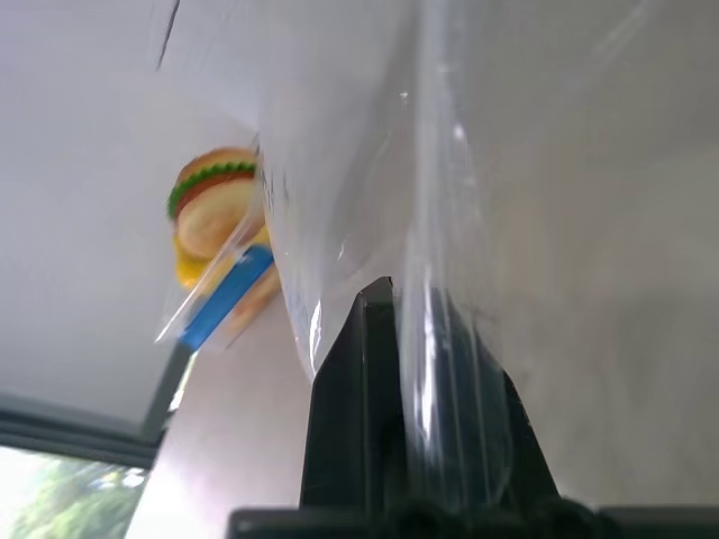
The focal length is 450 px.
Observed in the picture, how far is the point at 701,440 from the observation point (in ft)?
0.292

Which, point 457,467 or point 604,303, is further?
point 604,303

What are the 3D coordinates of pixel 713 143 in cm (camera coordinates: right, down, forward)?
(9.1, -3.3, 11.1)

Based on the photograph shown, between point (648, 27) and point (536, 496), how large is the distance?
6.05 inches

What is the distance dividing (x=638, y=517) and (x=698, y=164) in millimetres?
103

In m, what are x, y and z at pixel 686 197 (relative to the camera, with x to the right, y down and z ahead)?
(0.084, -0.019, 0.111)

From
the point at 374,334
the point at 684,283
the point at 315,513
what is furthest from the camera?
the point at 684,283

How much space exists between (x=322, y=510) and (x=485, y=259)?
10.3 cm

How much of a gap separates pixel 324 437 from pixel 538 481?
30mm

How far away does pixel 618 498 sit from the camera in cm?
9.7

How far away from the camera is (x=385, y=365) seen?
6.9 centimetres

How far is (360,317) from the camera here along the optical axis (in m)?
0.078

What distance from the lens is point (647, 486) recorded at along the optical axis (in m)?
0.093

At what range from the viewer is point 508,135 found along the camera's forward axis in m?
0.161

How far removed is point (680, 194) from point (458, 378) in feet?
0.295

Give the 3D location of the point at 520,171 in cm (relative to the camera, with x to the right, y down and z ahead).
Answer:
(5.5, -3.4, 15.0)

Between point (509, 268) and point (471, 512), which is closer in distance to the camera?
point (471, 512)

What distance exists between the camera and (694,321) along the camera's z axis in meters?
0.098

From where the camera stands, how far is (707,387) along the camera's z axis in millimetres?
92

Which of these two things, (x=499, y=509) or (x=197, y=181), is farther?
(x=197, y=181)

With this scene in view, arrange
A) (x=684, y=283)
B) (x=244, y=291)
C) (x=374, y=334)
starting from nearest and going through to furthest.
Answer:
(x=374, y=334) → (x=684, y=283) → (x=244, y=291)

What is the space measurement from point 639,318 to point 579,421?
1.18 inches

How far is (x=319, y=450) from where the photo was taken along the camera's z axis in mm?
60
